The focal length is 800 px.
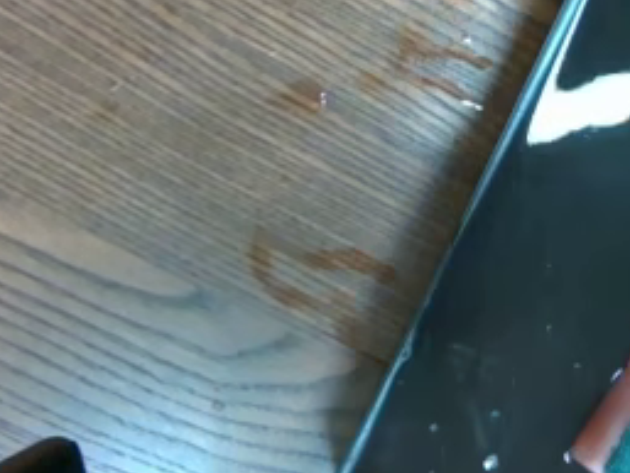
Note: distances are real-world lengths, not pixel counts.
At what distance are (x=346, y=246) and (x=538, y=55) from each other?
10.2 cm

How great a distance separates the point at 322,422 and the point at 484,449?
0.065 m

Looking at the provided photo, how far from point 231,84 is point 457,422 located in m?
0.157

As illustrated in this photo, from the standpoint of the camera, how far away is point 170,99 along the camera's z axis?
1.003 ft

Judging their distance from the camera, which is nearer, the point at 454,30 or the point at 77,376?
the point at 454,30

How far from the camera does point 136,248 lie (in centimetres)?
31.7

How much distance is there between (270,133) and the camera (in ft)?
0.998

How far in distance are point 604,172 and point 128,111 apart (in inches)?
7.03

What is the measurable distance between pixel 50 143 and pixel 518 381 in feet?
0.647

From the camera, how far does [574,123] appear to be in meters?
0.289

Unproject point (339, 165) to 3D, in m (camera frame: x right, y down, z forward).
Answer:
(0.010, -0.027, 0.303)

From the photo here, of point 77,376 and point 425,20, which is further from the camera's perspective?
point 77,376

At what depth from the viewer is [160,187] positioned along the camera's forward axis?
1.024 feet

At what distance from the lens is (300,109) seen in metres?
0.301

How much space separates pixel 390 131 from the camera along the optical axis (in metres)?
0.299

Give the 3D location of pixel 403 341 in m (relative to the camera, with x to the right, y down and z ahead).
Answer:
(0.035, 0.040, 0.308)

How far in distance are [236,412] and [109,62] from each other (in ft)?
0.459

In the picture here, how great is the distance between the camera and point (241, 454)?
1.074ft

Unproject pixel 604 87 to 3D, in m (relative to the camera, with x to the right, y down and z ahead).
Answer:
(0.109, -0.057, 0.286)

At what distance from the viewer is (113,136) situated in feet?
1.018
